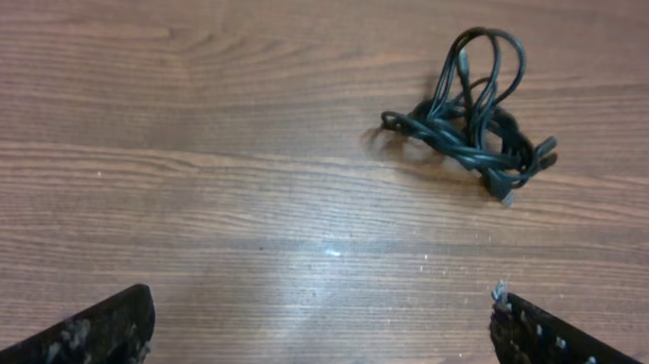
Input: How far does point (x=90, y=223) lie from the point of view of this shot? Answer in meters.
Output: 0.261 meters
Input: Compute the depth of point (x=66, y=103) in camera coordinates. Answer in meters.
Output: 0.287 meters
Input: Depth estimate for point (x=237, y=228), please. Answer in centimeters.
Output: 27.6 centimeters
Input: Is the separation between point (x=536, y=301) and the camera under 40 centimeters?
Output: Yes
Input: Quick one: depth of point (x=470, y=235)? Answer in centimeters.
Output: 30.4 centimeters
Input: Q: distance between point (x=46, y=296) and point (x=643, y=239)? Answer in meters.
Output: 0.516 meters
